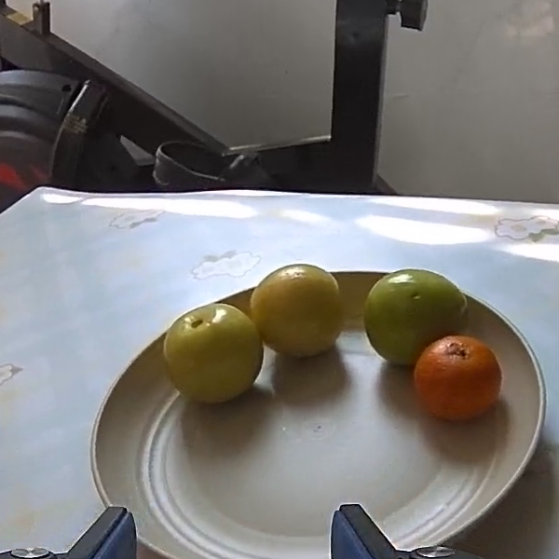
Does moving the small orange near (457, 376) leftward, as the camera sees it, eat into the gap between it and the yellow-green fruit near (296, 308)?
yes
With the camera turned upside down around its lens axis, which side of the small orange near (457, 376) would the yellow-green fruit near (296, 308) be on, right or left?
right
